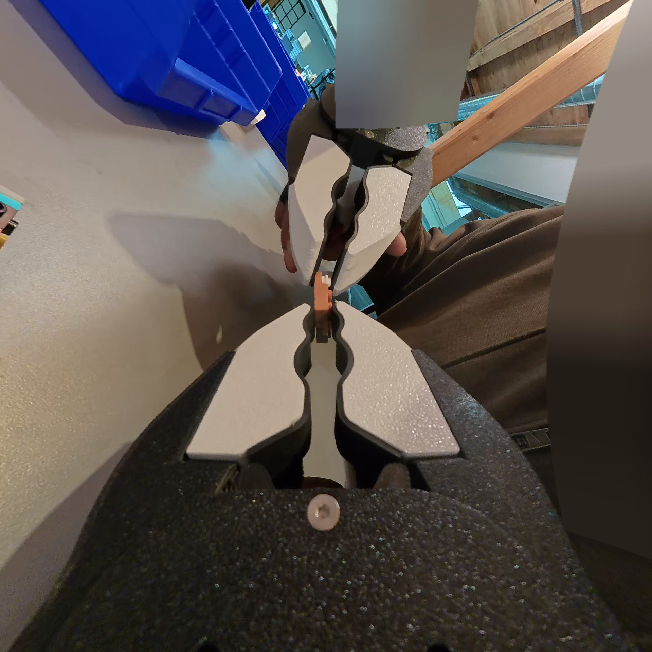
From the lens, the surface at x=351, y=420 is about 7.1 cm away.
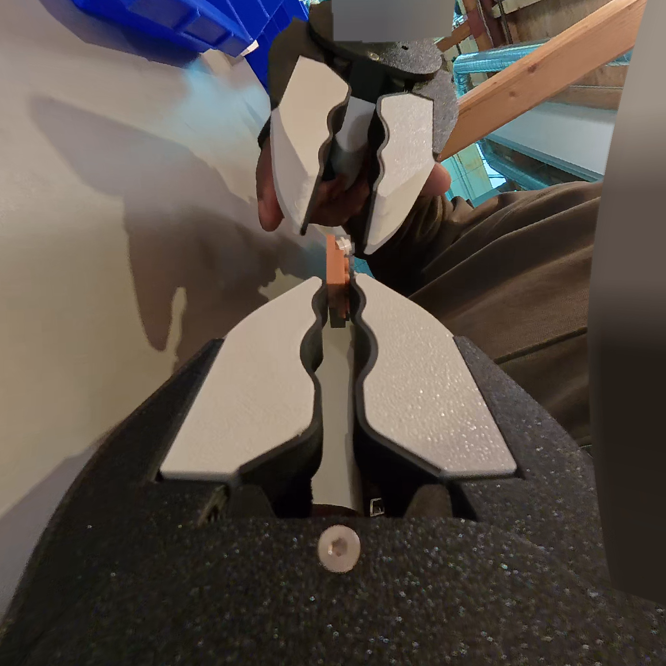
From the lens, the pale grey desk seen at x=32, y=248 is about 12.3 cm away.
